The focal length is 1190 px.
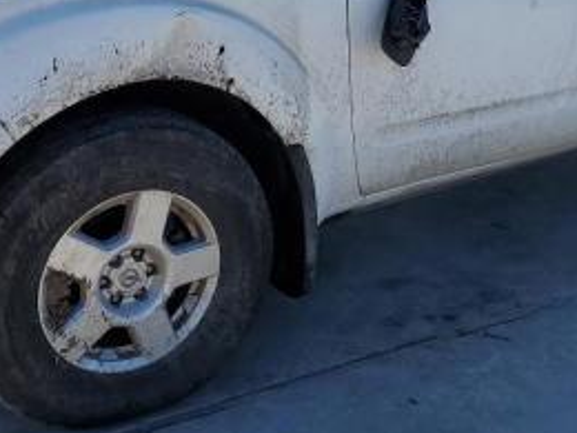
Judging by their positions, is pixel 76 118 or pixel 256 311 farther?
pixel 256 311

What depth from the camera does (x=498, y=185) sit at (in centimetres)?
492

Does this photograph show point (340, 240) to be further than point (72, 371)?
Yes

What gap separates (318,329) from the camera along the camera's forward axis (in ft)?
12.2

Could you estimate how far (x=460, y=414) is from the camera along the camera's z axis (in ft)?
10.8

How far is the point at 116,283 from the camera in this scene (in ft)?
10.0

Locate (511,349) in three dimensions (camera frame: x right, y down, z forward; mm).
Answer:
(674, 400, 3638)

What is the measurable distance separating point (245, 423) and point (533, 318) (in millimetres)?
1107

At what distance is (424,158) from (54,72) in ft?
4.13

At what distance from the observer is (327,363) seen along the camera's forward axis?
139 inches

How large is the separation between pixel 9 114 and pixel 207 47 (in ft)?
1.75

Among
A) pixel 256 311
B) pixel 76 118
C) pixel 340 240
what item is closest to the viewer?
pixel 76 118

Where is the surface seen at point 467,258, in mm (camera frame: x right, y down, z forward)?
(635, 148, 4252)

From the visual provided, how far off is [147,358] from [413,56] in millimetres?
1097

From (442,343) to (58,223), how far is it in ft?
4.46

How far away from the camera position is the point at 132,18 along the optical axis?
281 cm

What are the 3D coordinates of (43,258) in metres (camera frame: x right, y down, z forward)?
(-0.58, 0.10, 2.85)

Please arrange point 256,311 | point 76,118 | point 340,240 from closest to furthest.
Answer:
point 76,118, point 256,311, point 340,240

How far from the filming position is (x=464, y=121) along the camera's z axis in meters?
3.56

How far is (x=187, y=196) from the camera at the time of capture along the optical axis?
118 inches

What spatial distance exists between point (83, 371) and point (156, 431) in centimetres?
27

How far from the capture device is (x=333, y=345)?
3630mm

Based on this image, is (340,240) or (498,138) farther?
(340,240)
